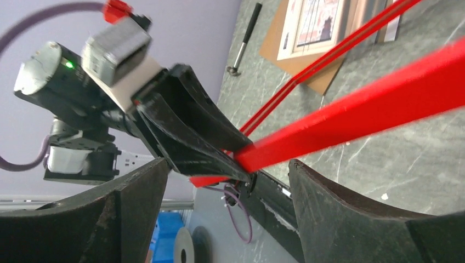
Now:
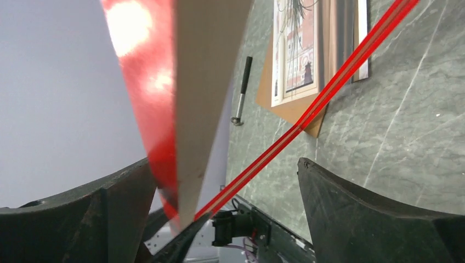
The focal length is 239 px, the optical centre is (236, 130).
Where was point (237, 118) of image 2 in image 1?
[234, 68]
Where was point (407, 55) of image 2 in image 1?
[442, 22]
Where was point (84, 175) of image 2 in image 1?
hidden
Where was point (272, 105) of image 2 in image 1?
[278, 58]
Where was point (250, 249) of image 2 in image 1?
[231, 192]
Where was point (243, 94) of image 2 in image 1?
[245, 43]
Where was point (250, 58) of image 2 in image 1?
[259, 5]
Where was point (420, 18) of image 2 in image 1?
out of view
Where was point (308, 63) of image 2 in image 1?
[329, 18]
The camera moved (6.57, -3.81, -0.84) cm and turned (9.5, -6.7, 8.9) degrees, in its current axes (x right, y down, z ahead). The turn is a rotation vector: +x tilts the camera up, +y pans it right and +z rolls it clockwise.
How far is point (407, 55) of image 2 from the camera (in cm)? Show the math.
In image 1: (442, 22)
Lens distortion: small
Without the rotation = (442, 22) rotated by (-9.5, 6.7, -8.9) degrees = (460, 25)
Shift in x = 460 - 407 = 53 px
Pixels from centre = 460 - 236 = 224 px
Depth = (focal length * move right - pixels from centre * move ahead) / shift = (239 * 6.57 - 224 * (-0.84)) / 53 = (1570.23 - (-188.16)) / 53 = 1758.39 / 53 = 33.2 cm
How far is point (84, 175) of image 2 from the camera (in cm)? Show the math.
In image 1: hidden, so can't triangulate
Estimated depth: about 78.6 cm
